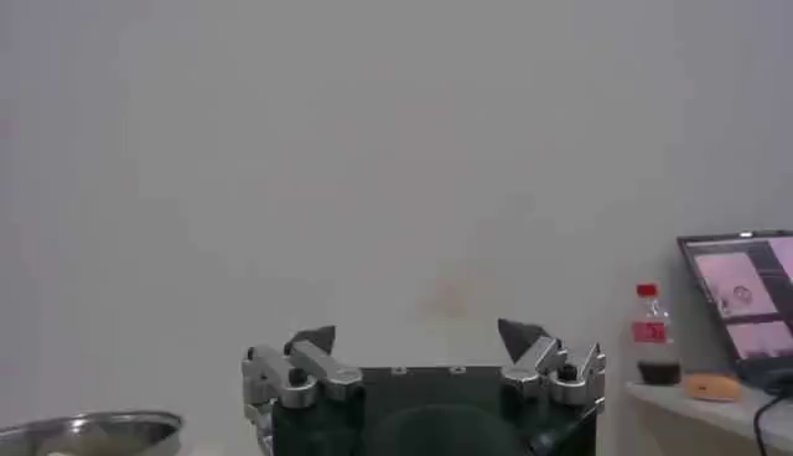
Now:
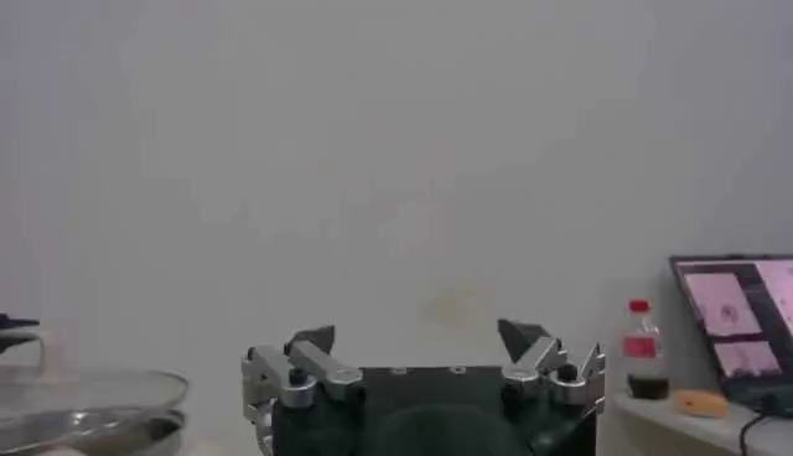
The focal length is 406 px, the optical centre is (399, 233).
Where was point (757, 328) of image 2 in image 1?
[772, 308]
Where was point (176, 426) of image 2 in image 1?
[174, 429]
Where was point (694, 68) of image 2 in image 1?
[698, 40]
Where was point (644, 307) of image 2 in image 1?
[653, 292]
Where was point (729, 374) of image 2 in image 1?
[743, 356]
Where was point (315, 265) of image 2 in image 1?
[313, 262]
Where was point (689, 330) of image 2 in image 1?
[700, 312]
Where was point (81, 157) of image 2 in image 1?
[72, 165]
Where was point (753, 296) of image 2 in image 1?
[768, 276]
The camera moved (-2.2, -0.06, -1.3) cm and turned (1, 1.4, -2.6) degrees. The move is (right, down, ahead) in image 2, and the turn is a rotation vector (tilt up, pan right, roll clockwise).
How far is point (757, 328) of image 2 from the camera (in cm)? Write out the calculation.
Match in image 1: (772, 308)
Lens distortion: small
Corrected for the turn = (772, 308) rotated by (-1, -1.4, 2.6) degrees = (752, 330)
Parallax in x = 752 - 757 = -5 px, too small to triangulate
Estimated depth ≈ 76.0 cm
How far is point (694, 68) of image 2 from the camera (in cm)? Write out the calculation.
Match in image 1: (698, 40)
Lens distortion: small
Corrected for the turn = (698, 40) rotated by (-1, -1.4, 2.6) degrees = (689, 65)
Parallax in x = 689 - 694 = -5 px, too small to triangulate
Estimated depth ≈ 87.2 cm
